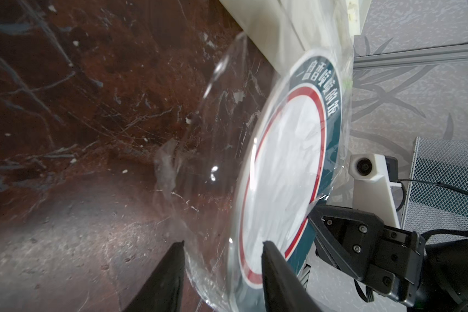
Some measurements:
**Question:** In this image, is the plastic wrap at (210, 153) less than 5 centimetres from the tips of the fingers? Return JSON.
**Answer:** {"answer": false}

